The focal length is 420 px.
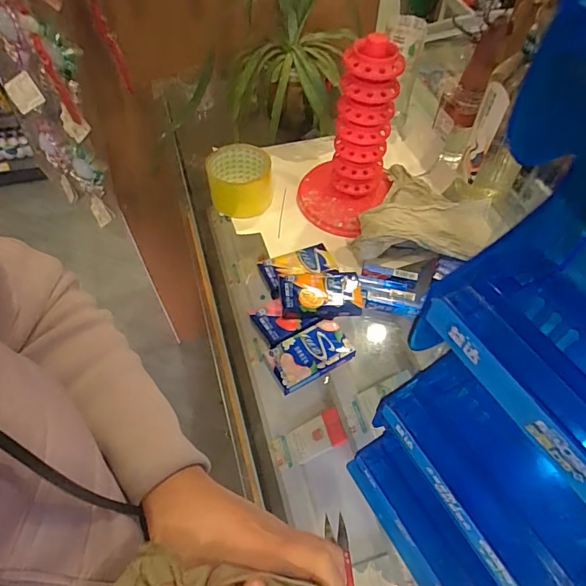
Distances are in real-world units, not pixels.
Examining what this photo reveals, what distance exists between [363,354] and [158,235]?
0.766 metres

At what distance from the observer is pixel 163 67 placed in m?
0.901

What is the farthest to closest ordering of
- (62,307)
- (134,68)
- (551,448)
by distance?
(134,68)
(62,307)
(551,448)

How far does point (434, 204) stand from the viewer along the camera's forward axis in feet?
1.986

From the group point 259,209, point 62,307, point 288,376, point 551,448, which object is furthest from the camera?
point 259,209

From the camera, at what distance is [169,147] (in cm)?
76.0

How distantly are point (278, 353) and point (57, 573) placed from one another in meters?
0.286

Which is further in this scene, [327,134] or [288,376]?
[327,134]

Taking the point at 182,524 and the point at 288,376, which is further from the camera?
the point at 288,376

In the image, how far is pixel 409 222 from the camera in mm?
548

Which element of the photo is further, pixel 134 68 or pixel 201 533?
pixel 134 68

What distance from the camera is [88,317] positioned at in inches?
13.86

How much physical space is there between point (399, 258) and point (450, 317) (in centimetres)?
39.2

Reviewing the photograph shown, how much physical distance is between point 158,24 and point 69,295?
695mm

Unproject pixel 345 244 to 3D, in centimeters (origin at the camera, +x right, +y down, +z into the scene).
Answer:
(7.3, -6.4, 58.3)

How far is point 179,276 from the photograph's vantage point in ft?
4.256

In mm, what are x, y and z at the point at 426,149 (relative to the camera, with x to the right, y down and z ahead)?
(207, -218, 661)

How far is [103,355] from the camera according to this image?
1.101 ft

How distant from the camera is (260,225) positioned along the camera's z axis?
0.602m

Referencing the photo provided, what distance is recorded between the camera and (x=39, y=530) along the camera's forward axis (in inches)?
7.89

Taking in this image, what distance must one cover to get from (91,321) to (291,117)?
540 mm

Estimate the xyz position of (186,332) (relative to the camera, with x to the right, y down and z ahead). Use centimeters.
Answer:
(-35.5, 13.9, 141.6)

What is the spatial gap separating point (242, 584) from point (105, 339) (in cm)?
22.3
